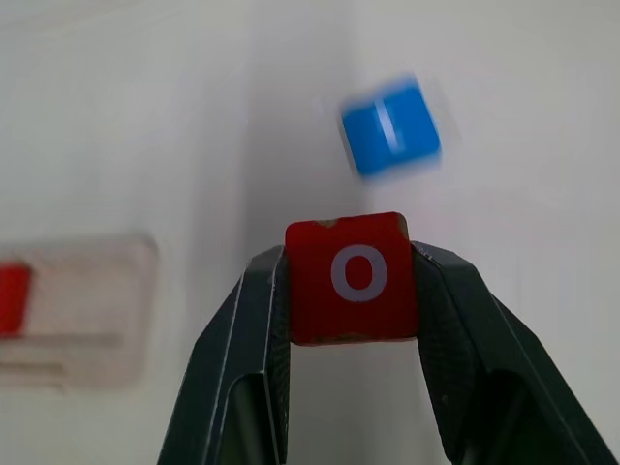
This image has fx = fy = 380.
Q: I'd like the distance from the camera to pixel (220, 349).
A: Seen from the camera, pixel (220, 349) lies at a depth of 63 mm.
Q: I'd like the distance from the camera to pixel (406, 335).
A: Seen from the camera, pixel (406, 335) lies at a depth of 86 mm.
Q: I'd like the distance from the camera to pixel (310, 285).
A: Seen from the camera, pixel (310, 285) lies at a depth of 92 mm.
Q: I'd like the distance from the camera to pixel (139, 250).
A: Seen from the camera, pixel (139, 250) lies at a depth of 167 mm.
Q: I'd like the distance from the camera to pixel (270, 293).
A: Seen from the camera, pixel (270, 293) lies at a depth of 72 mm.
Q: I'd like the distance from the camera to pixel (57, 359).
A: Seen from the camera, pixel (57, 359) lies at a depth of 157 mm.
